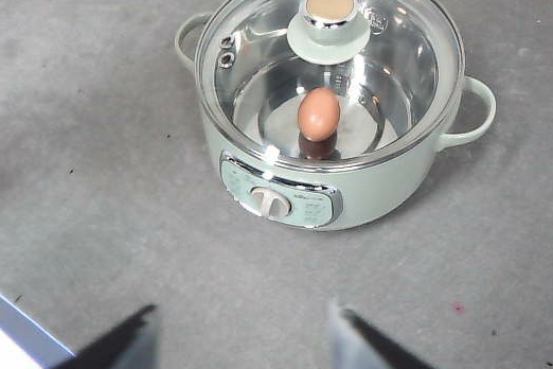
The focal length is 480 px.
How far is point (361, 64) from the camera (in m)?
0.520
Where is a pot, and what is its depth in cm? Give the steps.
Position in the image: (363, 34)
Edges: (211, 157), (453, 24)
Size in the image = √((453 − 211)² + (157 − 24)²) = 276 px
Physical size ≈ 25.1 cm
Distance = focal length × physical size / size in the image = 480 × 25.1 / 276 = 43.7 cm
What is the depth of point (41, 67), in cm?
64.7
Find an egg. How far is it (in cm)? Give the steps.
Position in the image: (319, 113)
Edges: (318, 88), (318, 140)
Size in the image = 140 − 88 = 52 px
Physical size ≈ 5.2 cm
Distance = focal length × physical size / size in the image = 480 × 5.2 / 52 = 48.0 cm
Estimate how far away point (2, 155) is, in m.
0.591
